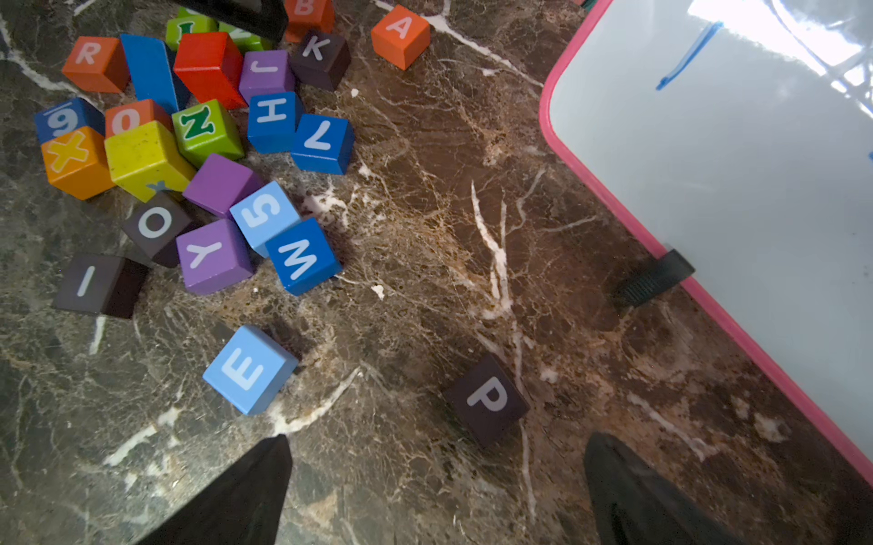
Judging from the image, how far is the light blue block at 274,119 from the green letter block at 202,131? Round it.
~0.04 m

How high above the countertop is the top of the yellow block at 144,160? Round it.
Its top is 0.03 m up.

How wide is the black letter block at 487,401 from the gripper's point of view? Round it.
Around 0.03 m across.

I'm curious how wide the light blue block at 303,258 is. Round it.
Around 0.03 m, I'd say.

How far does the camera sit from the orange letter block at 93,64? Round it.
It's 0.20 m away.

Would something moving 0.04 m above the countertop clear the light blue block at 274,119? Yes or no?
Yes.

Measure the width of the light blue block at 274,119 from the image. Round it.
My estimate is 0.03 m.

